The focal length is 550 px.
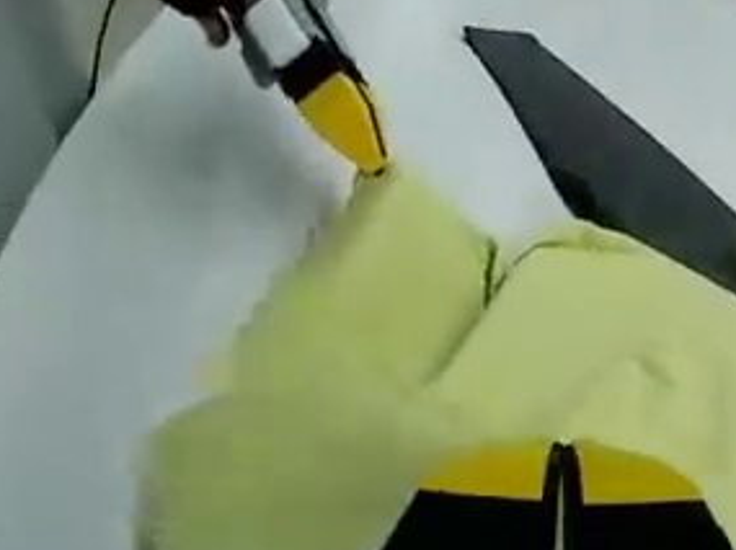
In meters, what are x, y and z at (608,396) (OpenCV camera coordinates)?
(0.104, 0.058, 0.225)

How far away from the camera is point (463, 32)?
50.7cm

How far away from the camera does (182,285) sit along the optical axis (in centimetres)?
26.1

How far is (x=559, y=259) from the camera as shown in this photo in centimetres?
27.6

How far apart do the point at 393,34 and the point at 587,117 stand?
0.201 m

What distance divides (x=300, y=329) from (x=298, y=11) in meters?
0.148

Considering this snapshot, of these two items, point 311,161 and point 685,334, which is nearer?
point 685,334

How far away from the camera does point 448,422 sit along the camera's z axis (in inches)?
8.34

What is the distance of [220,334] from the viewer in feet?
0.805

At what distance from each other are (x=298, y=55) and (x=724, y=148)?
0.402 m

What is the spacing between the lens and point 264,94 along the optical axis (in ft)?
1.254

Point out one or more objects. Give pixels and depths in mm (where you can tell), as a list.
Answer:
- dark strip [639,184]: 353 mm
- garment [574,352]: 240 mm
- table [86,378]

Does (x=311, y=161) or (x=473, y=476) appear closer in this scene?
(x=473, y=476)

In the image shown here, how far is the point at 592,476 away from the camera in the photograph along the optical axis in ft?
0.296

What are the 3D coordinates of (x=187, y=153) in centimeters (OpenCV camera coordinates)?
(-11.8, -7.0, 32.8)

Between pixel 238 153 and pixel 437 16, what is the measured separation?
315 millimetres

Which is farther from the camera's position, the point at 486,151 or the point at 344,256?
the point at 486,151

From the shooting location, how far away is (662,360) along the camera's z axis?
24.2cm
